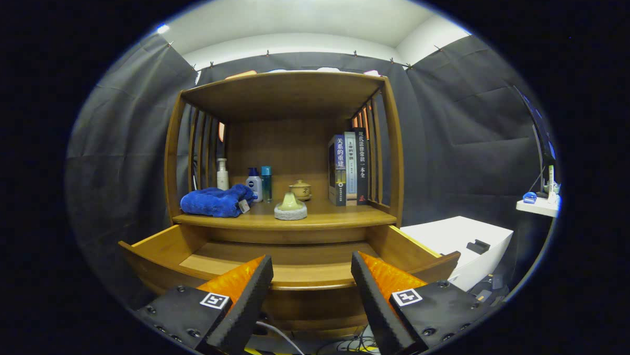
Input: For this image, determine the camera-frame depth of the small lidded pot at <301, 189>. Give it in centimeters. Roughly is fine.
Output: 60 centimeters
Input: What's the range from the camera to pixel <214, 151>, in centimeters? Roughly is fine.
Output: 55 centimeters
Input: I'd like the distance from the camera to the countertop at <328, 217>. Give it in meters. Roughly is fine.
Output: 0.38 meters
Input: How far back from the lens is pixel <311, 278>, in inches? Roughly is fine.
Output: 11 inches
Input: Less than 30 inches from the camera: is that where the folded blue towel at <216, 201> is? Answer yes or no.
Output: yes
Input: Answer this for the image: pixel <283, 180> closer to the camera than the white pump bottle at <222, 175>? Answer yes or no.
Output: no
